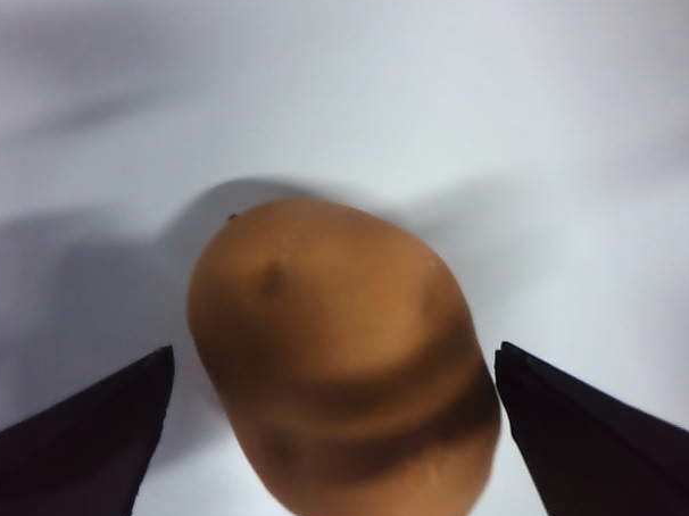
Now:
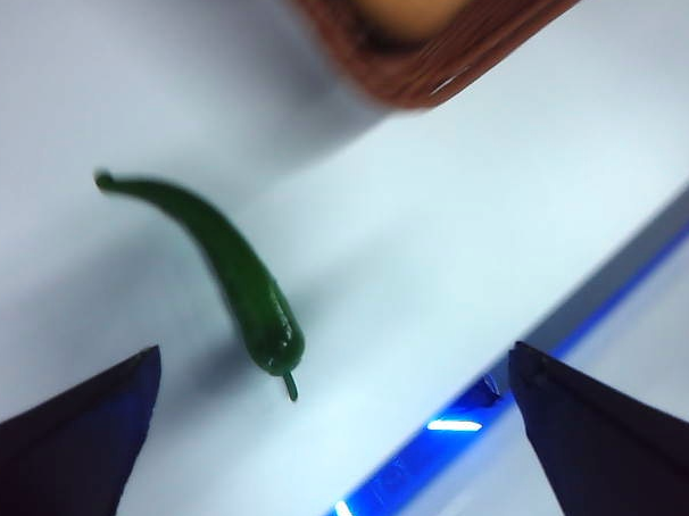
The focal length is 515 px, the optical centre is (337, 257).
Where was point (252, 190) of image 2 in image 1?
out of view
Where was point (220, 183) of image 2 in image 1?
out of view
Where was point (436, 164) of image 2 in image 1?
out of view
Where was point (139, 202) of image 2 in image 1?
out of view
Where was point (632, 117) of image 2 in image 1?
out of view
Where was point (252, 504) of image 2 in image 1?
out of view
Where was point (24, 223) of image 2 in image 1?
out of view
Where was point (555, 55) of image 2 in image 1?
out of view
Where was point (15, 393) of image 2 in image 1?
out of view
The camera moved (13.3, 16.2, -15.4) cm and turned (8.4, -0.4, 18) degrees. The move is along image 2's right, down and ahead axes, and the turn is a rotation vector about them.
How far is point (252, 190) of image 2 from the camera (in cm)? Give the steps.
Same point in image 1: out of view, so can't triangulate
Depth by eye ≈ 31.6 cm
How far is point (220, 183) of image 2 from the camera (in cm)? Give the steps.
Same point in image 1: out of view, so can't triangulate
Depth by eye ≈ 31.2 cm
